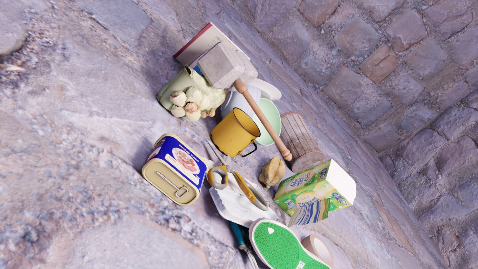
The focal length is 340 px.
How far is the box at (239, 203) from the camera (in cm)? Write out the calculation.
Edge pixels: (228, 176), (278, 220)
True span ≈ 15.0 cm
Span in the image = √((278 − 228)² + (220 − 176)²) = 67 px
Depth = focal length × true span / span in the image = 340 × 15.0 / 67 = 76.1 cm
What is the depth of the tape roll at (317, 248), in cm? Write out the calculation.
Edge pixels: (301, 240), (333, 265)
True span ≈ 10.4 cm
Span in the image = √((333 − 301)² + (265 − 240)²) = 41 px
Depth = focal length × true span / span in the image = 340 × 10.4 / 41 = 86.2 cm
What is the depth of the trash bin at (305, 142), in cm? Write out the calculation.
Edge pixels: (287, 112), (309, 168)
True span ≈ 21.9 cm
Span in the image = √((309 − 287)² + (168 − 112)²) = 60 px
Depth = focal length × true span / span in the image = 340 × 21.9 / 60 = 124.1 cm
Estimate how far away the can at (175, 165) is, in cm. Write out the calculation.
Edge pixels: (151, 152), (200, 190)
True span ≈ 11.6 cm
Span in the image = √((200 − 151)² + (190 − 152)²) = 62 px
Depth = focal length × true span / span in the image = 340 × 11.6 / 62 = 63.6 cm
